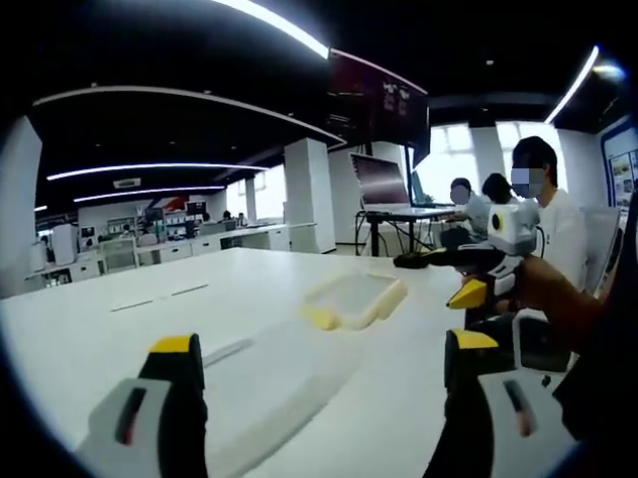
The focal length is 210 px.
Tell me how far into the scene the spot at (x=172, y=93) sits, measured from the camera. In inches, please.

68.2 in

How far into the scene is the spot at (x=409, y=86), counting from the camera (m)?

0.775 m

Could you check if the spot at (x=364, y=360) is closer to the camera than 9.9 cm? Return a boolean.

false

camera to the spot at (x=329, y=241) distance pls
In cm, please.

468.5 cm

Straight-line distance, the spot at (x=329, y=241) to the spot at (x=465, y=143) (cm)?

379.0 cm

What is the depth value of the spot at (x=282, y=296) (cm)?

42.2 cm

